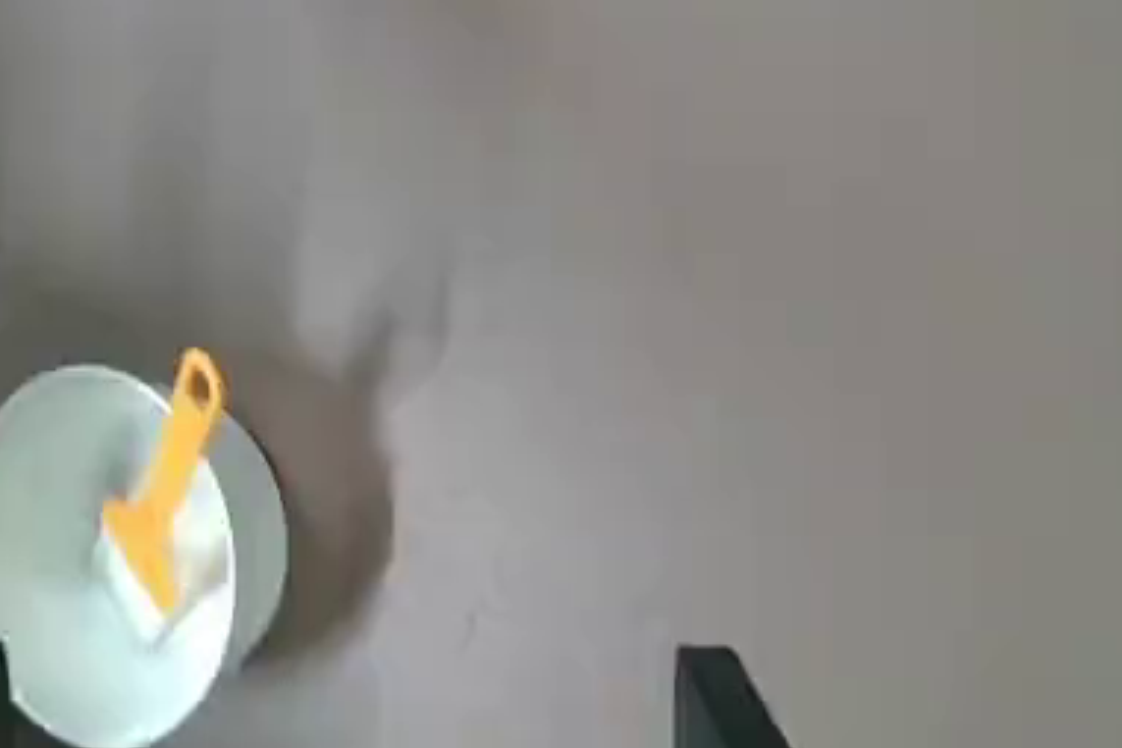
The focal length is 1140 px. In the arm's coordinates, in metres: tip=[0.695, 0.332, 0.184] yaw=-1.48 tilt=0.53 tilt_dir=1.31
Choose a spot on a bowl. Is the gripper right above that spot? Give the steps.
Bowl: at (98, 581)
Spot straight below the gripper: (701, 489)
Gap right in the image ≈ -0.216 m
Gap up in the image ≈ -0.045 m
Image right, in the arm's axes = (cos(yaw), sin(yaw)) = (cos(-1.48), sin(-1.48)) = (0.091, -0.996)
Image up, in the arm's axes = (-sin(yaw), cos(yaw)) = (0.996, 0.091)
Move = gap right × image right + gap up × image up = -0.216 × (0.091, -0.996) + (-0.045) × (0.996, 0.091) = (-0.064, 0.211) m
Target = tip + move = (0.695, 0.332) + (-0.064, 0.211) = (0.631, 0.543) m
Distance to move = √((-0.064)² + 0.211²) = 0.220 m
Lined up (within 0.02 m)? 0.220 ≥ 0.02, so no
